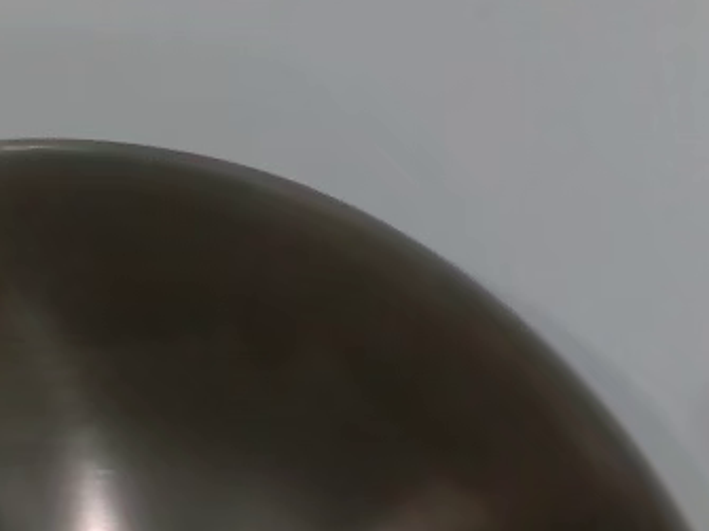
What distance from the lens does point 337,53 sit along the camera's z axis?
12.78 inches

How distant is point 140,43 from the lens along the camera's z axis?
1.061ft

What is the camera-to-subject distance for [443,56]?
0.326 meters

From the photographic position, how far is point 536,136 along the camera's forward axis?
0.310 m

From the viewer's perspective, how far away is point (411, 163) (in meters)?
0.303

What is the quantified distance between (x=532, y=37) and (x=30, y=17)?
0.419 ft

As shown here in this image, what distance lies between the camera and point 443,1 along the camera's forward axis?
1.105ft

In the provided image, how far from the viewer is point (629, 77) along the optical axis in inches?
12.76

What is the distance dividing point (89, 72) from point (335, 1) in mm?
67

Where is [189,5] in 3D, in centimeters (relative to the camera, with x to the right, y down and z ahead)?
(-4.3, -6.8, 33.2)

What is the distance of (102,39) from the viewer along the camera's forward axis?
32.4cm

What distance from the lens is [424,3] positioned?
1.103 ft

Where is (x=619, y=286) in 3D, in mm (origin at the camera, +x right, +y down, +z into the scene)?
(57, 5, 287)

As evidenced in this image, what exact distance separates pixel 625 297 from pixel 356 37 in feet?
0.319

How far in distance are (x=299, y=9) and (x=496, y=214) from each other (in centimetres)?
8.1

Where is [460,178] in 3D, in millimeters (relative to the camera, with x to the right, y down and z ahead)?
(24, -20, 301)
